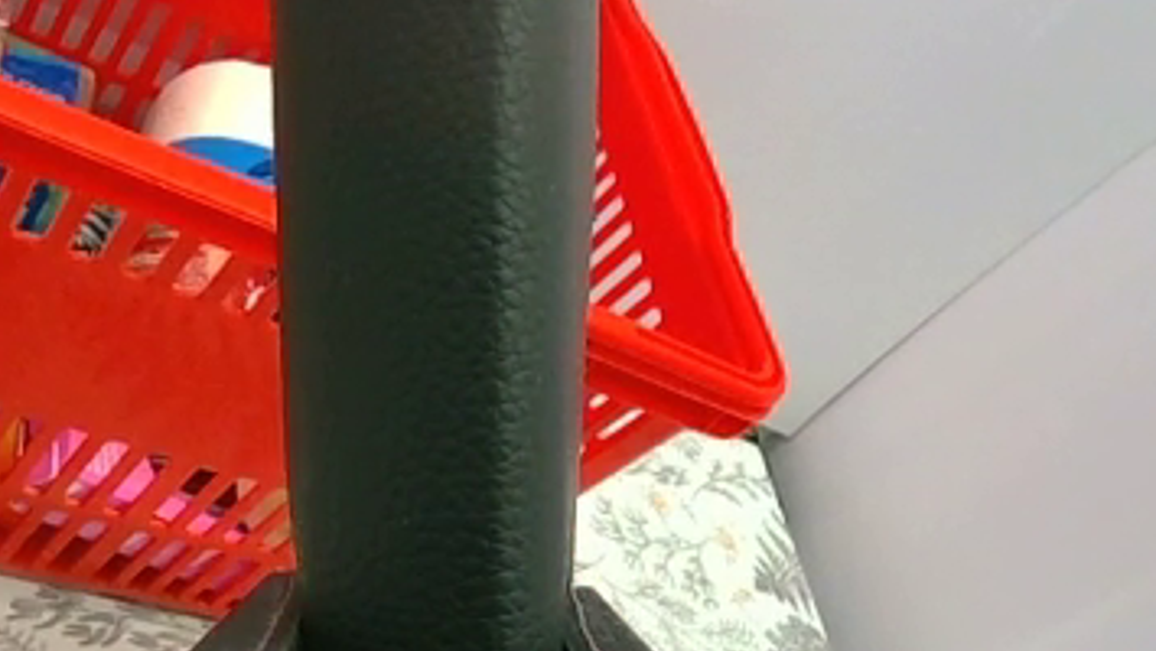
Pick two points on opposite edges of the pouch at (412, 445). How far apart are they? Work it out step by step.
Actual size ≈ 2.7 cm
Opposite edges: (290, 449), (576, 441)
Apparent size = √((576 − 290)² + (449 − 441)²) = 286 px
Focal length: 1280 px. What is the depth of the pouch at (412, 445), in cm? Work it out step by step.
Depth = focal length × actual size / apparent size = 1280 × 2.7 / 286 = 12.1 cm
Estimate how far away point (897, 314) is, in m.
0.87
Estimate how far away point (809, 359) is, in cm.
89.6
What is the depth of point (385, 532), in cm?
11.8
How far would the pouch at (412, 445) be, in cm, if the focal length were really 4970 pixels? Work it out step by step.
Depth = focal length × actual size / apparent size = 4970 × 2.7 / 286 = 46.9 cm
